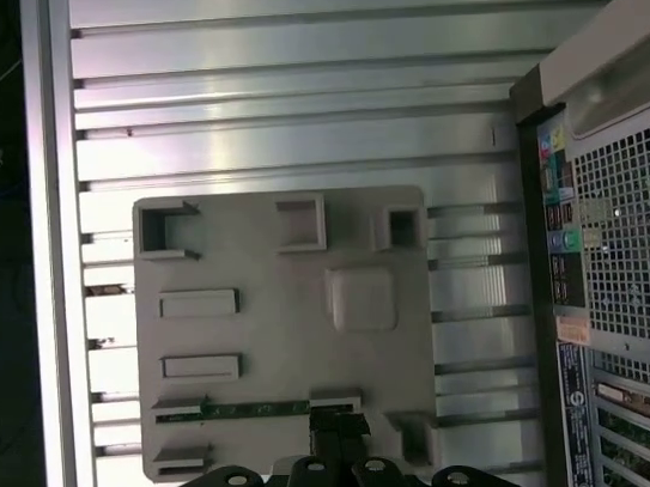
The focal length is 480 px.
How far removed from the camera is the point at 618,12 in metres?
0.243

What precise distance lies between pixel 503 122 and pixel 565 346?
0.571 feet

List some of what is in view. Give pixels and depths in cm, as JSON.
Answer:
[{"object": "grey holder", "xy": [274, 318], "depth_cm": 34.6}]

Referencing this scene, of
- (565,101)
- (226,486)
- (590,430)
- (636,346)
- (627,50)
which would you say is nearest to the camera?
(226,486)

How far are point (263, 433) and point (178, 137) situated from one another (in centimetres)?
23.0

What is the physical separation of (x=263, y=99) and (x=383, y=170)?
4.19 inches

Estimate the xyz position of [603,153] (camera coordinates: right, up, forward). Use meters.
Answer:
(0.163, 0.053, 0.283)

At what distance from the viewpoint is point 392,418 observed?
1.119 ft

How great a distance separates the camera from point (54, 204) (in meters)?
0.351

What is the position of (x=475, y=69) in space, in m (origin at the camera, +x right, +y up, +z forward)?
(0.117, 0.135, 0.374)

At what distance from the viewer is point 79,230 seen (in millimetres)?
351

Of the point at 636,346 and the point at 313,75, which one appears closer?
the point at 636,346

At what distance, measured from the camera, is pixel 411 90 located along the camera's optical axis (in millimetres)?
371

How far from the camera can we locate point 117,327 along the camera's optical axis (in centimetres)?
34.7

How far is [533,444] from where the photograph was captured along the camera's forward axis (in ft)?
1.182

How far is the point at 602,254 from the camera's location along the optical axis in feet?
0.958

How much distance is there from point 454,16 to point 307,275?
233 mm

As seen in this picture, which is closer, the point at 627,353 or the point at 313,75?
the point at 627,353
